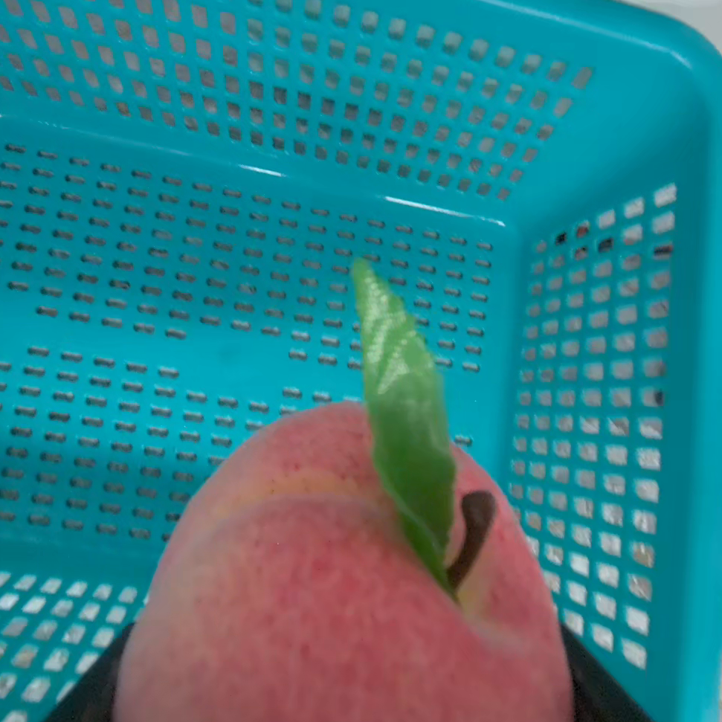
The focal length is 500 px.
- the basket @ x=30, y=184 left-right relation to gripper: Left
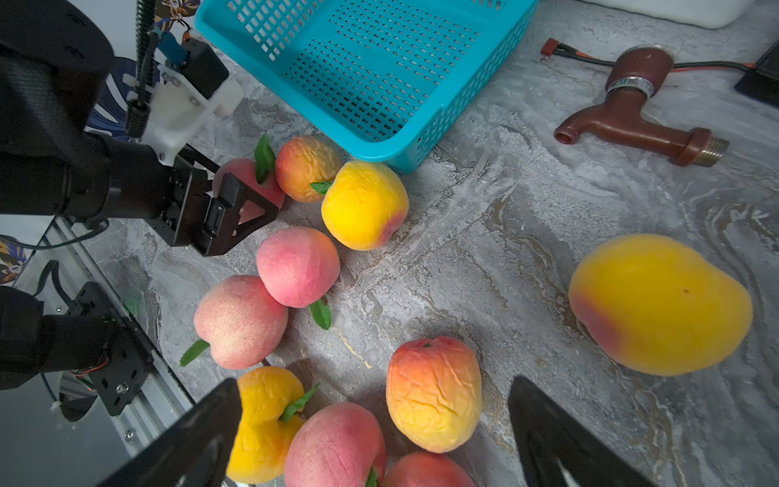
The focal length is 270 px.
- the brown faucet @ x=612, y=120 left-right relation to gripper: Right
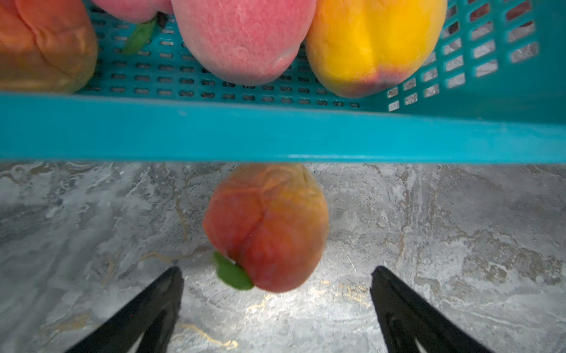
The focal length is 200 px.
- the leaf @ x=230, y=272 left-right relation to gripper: Left
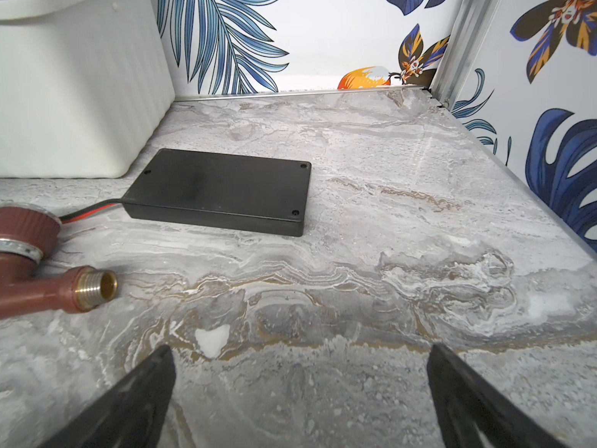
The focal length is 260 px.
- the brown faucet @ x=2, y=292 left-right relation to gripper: Left
